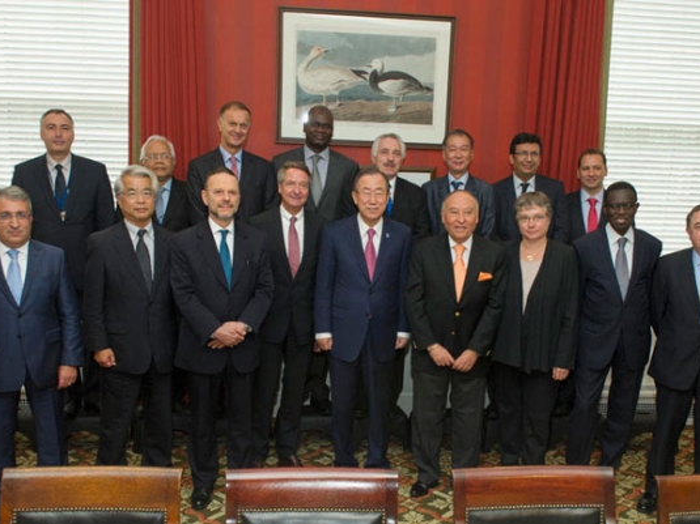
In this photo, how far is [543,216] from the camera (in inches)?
139

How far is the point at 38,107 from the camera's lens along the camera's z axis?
493cm

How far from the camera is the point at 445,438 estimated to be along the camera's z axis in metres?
4.42

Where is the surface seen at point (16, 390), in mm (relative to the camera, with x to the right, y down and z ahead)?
(-1516, 582, 3188)

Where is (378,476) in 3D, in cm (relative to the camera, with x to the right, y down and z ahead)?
(8, 58, 188)

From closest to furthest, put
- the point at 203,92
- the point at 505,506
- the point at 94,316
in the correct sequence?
1. the point at 505,506
2. the point at 94,316
3. the point at 203,92

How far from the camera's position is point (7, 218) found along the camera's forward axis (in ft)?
10.1

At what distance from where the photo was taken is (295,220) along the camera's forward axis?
3.73m

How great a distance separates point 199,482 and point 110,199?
1727 mm

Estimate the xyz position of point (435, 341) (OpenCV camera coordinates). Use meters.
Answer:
(0.43, 0.40, 3.52)

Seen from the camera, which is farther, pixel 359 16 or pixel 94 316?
pixel 359 16

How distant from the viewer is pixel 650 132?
5450 mm

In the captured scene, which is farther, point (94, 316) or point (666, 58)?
point (666, 58)

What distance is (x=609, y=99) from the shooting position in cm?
538

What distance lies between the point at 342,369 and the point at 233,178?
3.75 ft

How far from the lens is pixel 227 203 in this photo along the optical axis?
338 centimetres

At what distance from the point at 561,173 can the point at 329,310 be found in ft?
7.91

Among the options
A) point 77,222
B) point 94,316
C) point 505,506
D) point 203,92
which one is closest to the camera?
point 505,506

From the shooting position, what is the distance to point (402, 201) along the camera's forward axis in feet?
13.6

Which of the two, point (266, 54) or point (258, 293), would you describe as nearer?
point (258, 293)

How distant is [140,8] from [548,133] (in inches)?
118

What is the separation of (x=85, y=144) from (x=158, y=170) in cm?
115

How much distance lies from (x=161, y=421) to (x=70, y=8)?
3.06 metres
